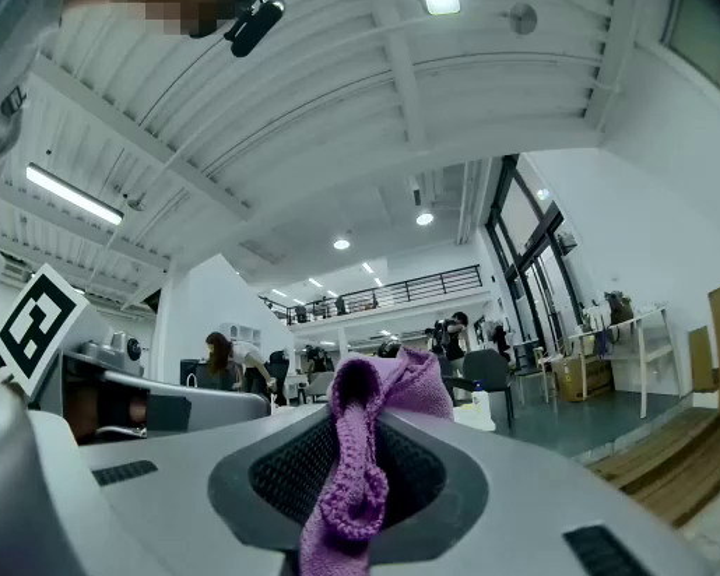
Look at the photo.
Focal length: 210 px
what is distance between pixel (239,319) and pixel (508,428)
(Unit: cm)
493.4
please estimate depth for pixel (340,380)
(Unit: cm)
9.5
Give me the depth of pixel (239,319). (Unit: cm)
420.3
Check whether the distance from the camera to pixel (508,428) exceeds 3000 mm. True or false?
false
